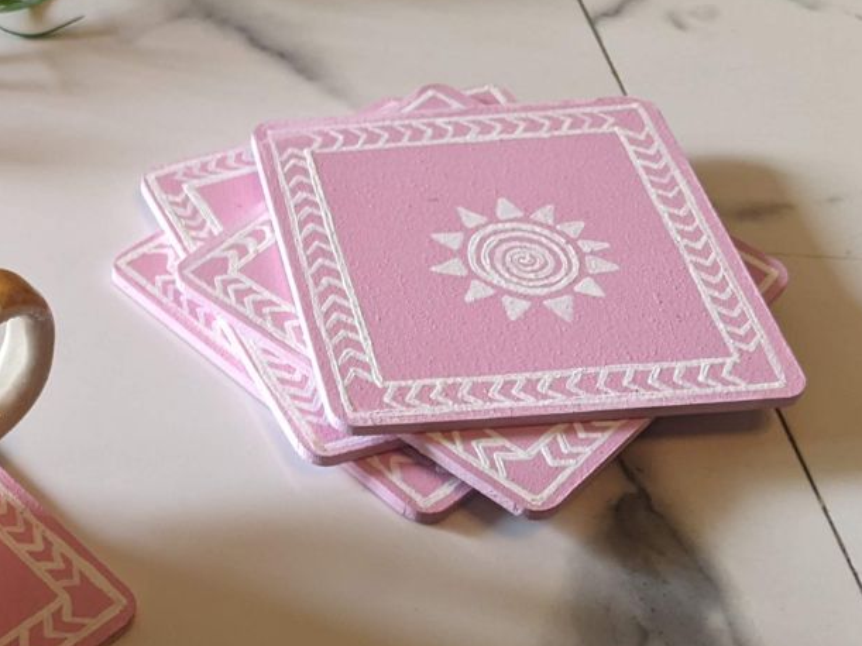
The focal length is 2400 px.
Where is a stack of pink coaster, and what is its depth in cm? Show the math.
Position in the image: (462, 288)
Edge pixels: (120, 258), (772, 319)
Apparent size = √((772 - 120)² + (319 - 258)²) = 655 px
Actual size ≈ 13.2 cm
Distance from the camera = focal length × actual size / apparent size = 2400 × 13.2 / 655 = 48.4 cm
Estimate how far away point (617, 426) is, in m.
0.462
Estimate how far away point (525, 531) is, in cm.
45.8
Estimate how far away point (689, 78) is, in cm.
55.3
